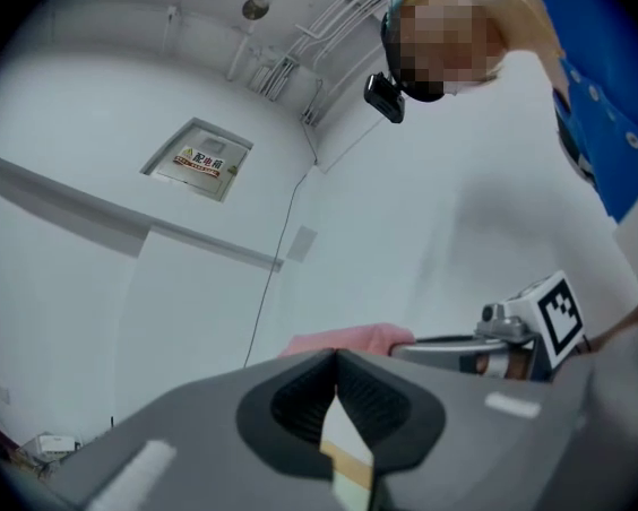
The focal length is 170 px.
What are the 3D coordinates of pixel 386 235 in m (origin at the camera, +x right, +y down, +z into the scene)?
(0.212, -0.064, 0.515)

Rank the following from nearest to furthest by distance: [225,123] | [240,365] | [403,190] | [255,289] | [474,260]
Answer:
1. [474,260]
2. [403,190]
3. [240,365]
4. [255,289]
5. [225,123]

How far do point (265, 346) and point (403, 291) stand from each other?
633 millimetres

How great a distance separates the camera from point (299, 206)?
0.967 metres

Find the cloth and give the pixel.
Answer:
(344, 340)

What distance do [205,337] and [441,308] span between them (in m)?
0.816

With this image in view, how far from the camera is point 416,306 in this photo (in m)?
0.362

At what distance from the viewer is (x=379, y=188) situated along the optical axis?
61.1 centimetres

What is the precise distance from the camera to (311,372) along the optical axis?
0.077 m

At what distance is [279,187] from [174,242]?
0.651m

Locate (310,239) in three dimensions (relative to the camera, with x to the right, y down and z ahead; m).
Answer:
(-0.044, -0.086, 0.889)

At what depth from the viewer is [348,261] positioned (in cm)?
61.9

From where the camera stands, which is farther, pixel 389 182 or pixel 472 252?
pixel 389 182

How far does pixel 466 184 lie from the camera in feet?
1.104

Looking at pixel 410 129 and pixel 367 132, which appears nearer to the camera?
pixel 410 129

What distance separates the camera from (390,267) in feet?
1.521

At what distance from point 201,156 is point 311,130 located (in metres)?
1.089

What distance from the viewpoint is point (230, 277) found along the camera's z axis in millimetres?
731
